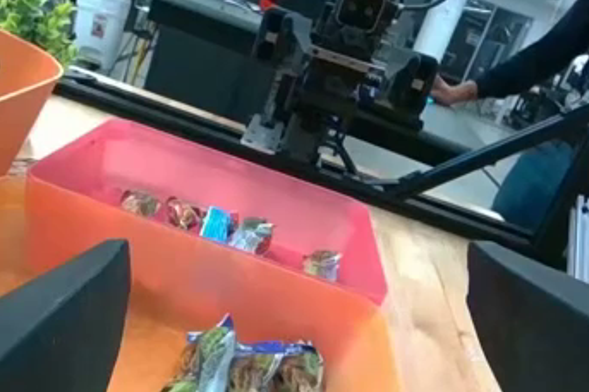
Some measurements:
How far to the side of the end effector does the bin at (127, 155) lie? Answer: left by 5.1 in
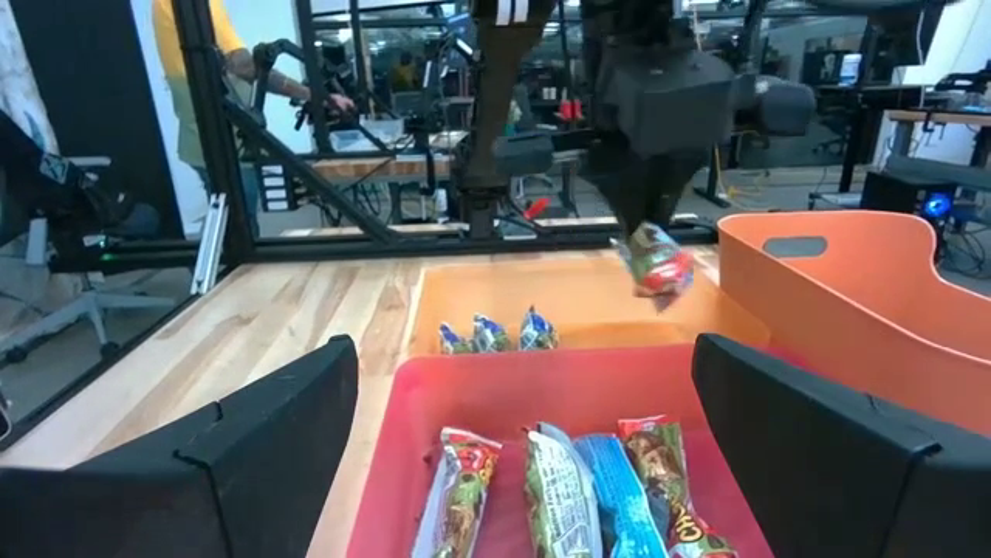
How far to the side of the end effector does the bin at (886, 327) lie? Answer: right by 7.0 in
